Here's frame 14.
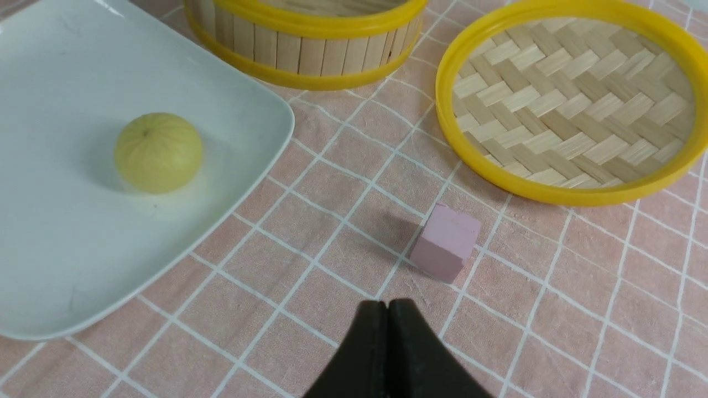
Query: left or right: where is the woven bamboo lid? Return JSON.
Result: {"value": "right"}
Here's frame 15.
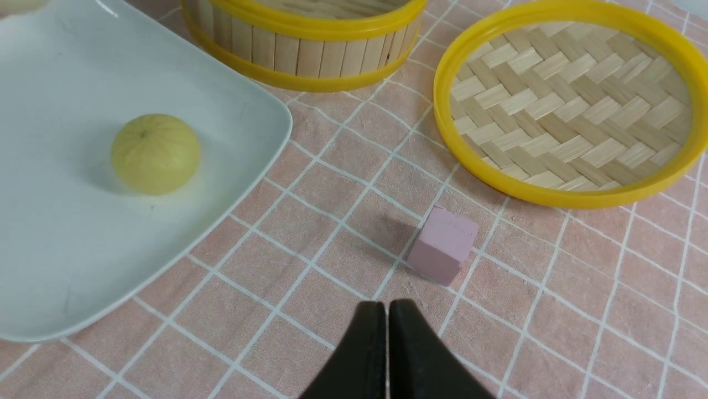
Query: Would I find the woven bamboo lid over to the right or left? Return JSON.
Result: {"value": "right"}
